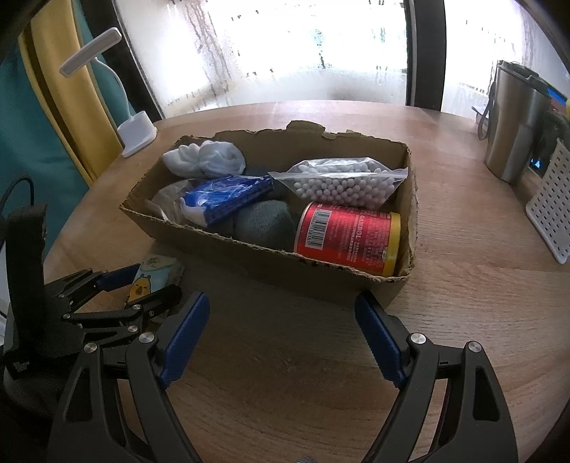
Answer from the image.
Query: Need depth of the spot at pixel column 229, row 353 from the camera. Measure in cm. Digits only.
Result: 15.0
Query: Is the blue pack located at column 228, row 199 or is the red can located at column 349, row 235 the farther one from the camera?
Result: blue pack
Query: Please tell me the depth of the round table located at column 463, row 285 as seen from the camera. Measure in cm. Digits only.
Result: 13.7
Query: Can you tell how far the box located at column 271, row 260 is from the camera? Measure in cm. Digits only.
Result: 12.4
